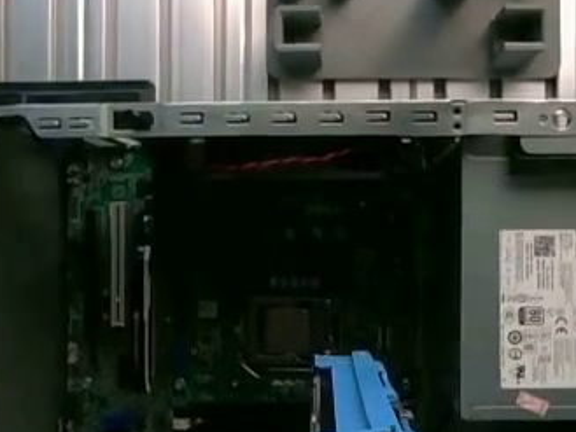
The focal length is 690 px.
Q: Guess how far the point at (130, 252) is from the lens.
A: About 47.9 centimeters.
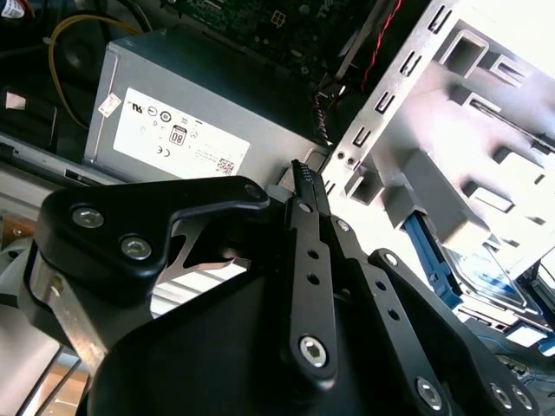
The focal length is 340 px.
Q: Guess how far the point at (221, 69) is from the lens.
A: About 24.6 centimeters.
